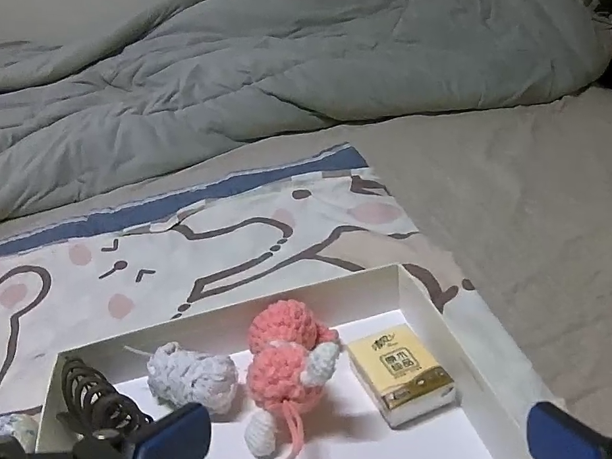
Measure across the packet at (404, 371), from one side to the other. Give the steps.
True size ≈ 5.6 cm
Opposite edges: (365, 389), (435, 358)
Apparent size = √((435 − 365)² + (389 − 358)²) = 77 px
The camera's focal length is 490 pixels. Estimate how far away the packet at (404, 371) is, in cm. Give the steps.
Depth = focal length × true size ÷ apparent size = 490 × 5.6 ÷ 77 = 35.6 cm
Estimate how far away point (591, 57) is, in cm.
89.9
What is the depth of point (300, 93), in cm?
78.1
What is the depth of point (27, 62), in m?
0.813
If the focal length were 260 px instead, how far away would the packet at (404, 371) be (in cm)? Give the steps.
Depth = focal length × true size ÷ apparent size = 260 × 5.6 ÷ 77 = 18.9 cm
